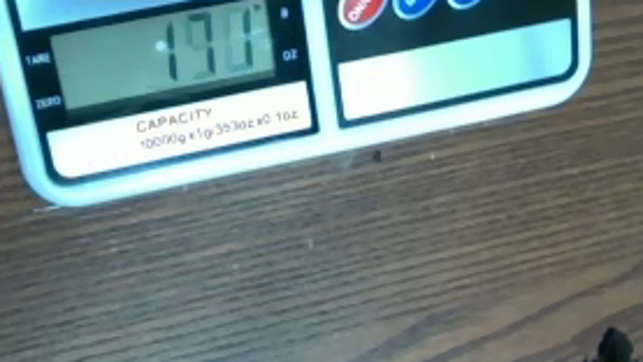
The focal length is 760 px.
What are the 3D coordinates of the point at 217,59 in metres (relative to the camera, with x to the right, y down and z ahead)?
(-0.026, -0.030, 0.182)

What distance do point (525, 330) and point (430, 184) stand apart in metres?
0.06

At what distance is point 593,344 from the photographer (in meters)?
0.25

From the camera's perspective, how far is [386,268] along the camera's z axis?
224 mm

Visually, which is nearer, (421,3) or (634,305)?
(421,3)

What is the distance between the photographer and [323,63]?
0.624 feet

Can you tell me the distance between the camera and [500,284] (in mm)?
235

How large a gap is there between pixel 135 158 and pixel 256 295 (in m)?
0.06

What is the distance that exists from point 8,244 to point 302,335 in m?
0.09

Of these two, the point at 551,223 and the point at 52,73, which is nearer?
the point at 52,73

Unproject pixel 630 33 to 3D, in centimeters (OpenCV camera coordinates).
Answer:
(9.0, -4.4, 23.2)

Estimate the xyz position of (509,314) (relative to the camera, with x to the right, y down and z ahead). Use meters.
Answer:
(0.055, 0.040, 0.238)

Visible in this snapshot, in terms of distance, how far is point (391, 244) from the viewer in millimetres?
223

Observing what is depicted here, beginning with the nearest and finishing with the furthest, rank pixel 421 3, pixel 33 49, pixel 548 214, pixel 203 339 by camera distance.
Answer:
pixel 33 49
pixel 421 3
pixel 203 339
pixel 548 214

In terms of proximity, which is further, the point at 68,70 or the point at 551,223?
the point at 551,223

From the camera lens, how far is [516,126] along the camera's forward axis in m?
0.23

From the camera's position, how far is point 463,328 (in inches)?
9.24

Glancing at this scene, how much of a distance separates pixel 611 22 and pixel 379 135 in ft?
0.27

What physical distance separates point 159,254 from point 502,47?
0.352 ft

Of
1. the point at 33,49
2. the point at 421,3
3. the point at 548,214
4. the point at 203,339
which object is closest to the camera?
the point at 33,49

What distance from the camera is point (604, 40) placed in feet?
0.75

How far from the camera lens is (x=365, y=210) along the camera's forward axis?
21.9 cm
